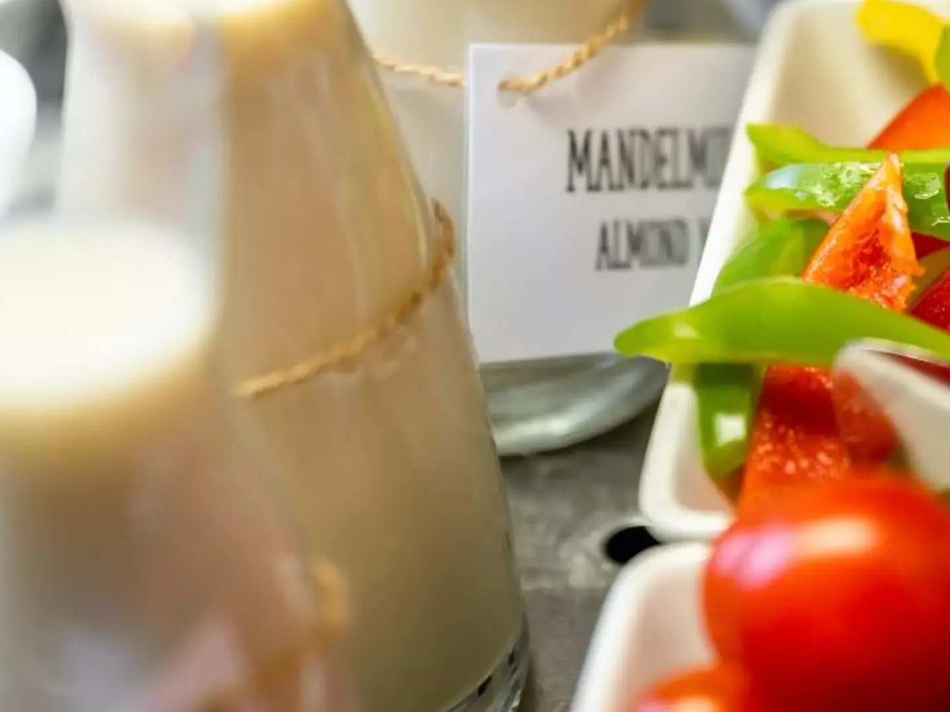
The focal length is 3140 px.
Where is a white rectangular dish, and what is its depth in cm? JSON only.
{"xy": [876, 87], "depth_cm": 57.7}
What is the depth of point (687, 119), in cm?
54.5
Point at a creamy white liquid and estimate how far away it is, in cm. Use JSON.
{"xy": [301, 254], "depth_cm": 43.4}
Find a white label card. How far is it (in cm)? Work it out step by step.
Pixel: (592, 190)
Opposite edges: (492, 361), (675, 44)
Size in the image = √((675 - 492)² + (361 - 44)²) = 366 px
Actual size ≈ 6.2 cm
Depth = focal length × actual size / size in the image = 3140 × 6.2 / 366 = 53.2 cm
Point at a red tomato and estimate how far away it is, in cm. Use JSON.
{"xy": [852, 603], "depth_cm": 40.5}
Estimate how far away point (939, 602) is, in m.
0.408
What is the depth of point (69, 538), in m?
0.375
